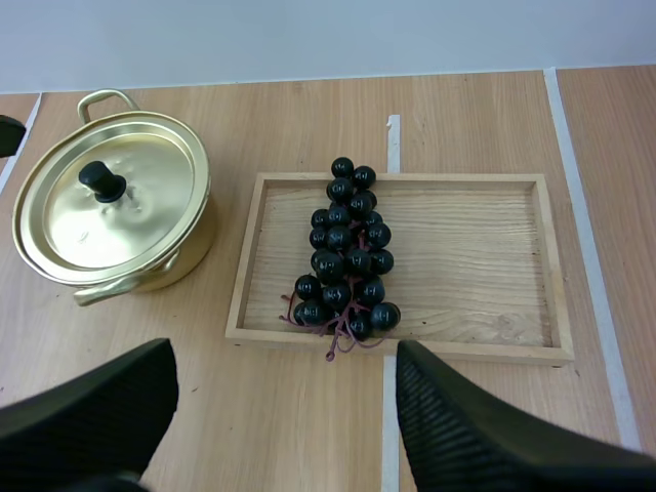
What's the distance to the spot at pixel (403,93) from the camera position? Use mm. 433 millimeters
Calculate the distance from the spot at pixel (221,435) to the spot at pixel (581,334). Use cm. 29.1 centimeters
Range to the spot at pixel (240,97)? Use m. 0.463 meters
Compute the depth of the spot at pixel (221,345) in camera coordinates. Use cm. 34.0 centimeters
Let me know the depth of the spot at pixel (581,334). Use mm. 307 millimeters
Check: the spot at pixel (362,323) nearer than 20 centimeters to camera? no
